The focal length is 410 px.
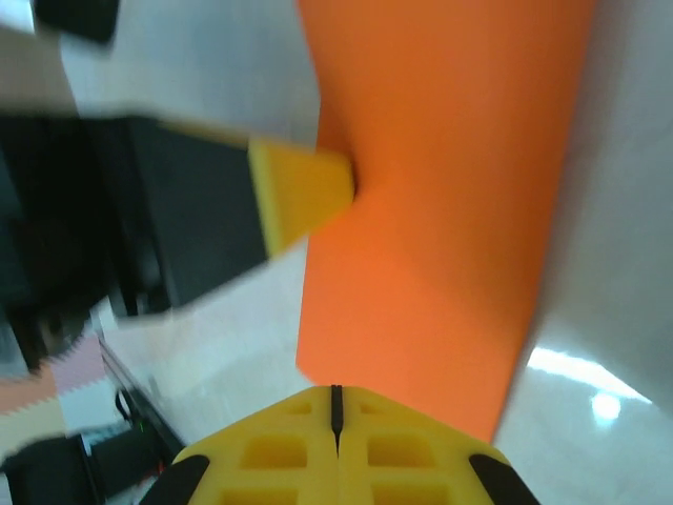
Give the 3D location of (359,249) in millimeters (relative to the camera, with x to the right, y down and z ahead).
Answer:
(10, -2, 149)

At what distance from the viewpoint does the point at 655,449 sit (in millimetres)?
89

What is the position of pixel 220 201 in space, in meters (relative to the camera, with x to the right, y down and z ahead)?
(-0.031, -0.015, 0.116)

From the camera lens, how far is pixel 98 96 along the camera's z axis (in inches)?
15.19

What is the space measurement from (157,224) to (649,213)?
0.119 m

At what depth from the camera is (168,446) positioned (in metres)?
0.418

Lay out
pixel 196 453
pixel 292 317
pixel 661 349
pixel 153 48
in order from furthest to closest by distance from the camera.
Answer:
pixel 153 48, pixel 292 317, pixel 661 349, pixel 196 453

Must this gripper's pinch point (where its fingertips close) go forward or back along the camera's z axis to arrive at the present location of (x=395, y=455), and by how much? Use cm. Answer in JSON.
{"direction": "back", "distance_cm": 2.2}

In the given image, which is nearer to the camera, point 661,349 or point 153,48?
point 661,349

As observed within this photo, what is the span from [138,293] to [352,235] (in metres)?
0.074

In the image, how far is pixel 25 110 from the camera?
98 mm

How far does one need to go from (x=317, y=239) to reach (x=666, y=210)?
4.43 inches

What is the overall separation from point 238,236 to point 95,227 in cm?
4.3

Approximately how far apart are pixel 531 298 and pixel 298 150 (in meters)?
0.075

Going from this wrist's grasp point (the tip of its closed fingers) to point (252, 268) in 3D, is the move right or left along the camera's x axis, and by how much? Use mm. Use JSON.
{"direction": "left", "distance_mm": 25}

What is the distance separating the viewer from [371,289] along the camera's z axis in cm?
14.8

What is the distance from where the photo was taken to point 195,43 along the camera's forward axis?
21.4cm

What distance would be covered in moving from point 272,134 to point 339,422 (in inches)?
5.28

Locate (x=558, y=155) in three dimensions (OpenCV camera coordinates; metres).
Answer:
(0.051, -0.022, 0.092)

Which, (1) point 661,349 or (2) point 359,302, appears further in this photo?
(2) point 359,302

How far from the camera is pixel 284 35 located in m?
0.157

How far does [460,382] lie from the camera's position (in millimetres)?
126

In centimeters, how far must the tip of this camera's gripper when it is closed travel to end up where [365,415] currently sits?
1.8

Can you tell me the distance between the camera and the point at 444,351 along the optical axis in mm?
128

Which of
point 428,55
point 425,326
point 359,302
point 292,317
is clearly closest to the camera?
point 428,55

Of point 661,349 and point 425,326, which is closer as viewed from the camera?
point 661,349

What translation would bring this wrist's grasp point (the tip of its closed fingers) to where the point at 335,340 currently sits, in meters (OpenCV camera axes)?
(0.000, 0.001, 0.078)
